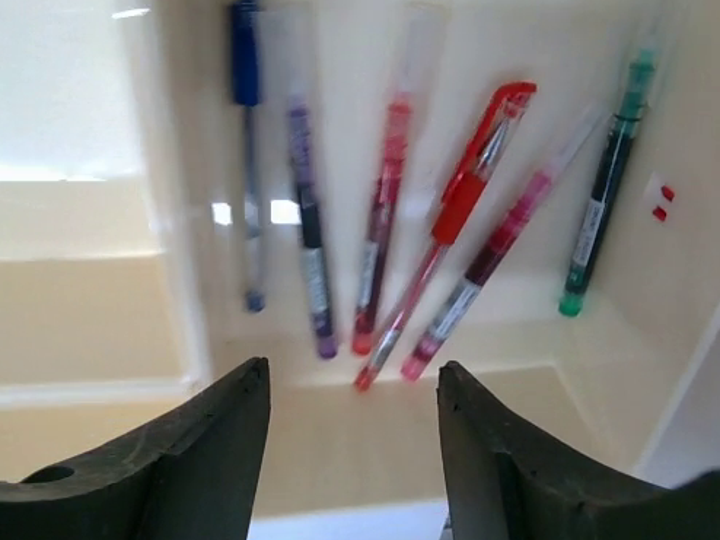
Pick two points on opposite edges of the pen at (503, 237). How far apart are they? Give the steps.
Physical size: about 14.1 cm
Opposite edges: (404, 377), (595, 109)
Apparent size = sqrt((595 - 404)^2 + (377 - 109)^2) = 329 px
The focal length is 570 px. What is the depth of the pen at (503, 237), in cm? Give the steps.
Depth = focal length * physical size / apparent size = 570 * 14.1 / 329 = 24.4 cm
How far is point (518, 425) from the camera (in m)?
0.098
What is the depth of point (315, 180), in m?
0.209
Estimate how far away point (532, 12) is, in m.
0.185
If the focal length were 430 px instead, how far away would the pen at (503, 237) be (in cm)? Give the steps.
Depth = focal length * physical size / apparent size = 430 * 14.1 / 329 = 18.4 cm
